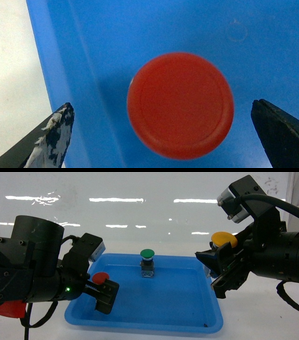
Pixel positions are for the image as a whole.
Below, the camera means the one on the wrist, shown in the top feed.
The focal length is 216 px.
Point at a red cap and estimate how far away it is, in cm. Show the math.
Position in the image: (179, 103)
Edge pixels: (142, 68), (219, 145)
Size in the image = √((219 − 142)² + (145 − 68)²) = 109 px
True size ≈ 3.9 cm
Depth = focal length × true size / size in the image = 216 × 3.9 / 109 = 7.7 cm
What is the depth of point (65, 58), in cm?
14.2
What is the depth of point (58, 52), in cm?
13.9
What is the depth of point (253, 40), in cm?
16.2
